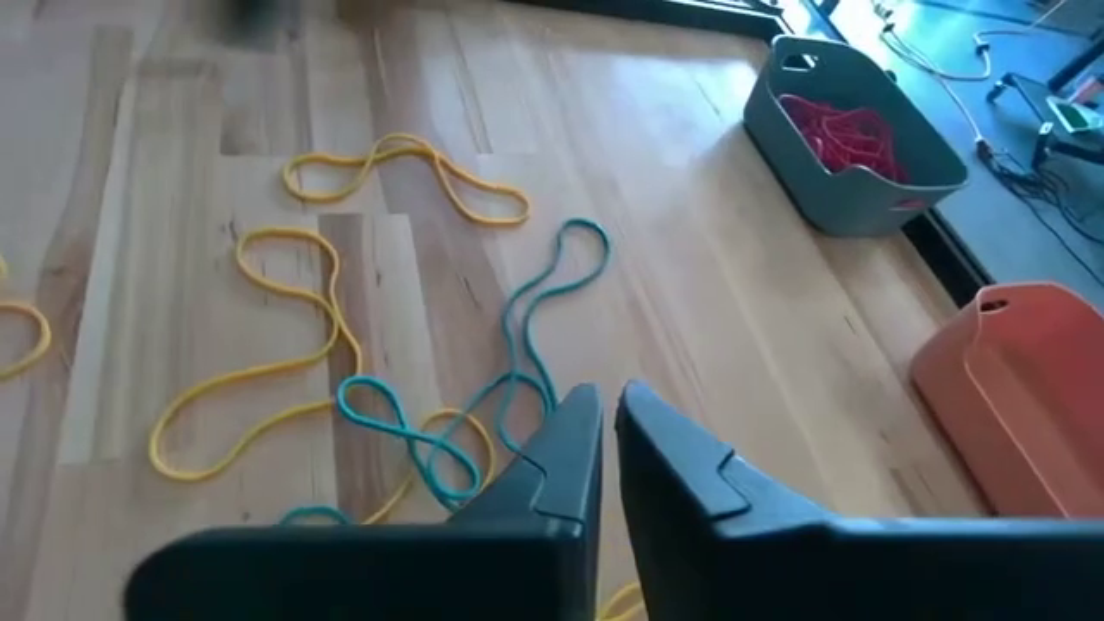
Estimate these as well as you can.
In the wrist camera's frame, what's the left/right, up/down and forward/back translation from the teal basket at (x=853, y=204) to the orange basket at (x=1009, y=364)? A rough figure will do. 10 cm to the right; 10 cm down; 1 cm back.
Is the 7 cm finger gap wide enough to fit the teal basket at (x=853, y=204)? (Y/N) N.
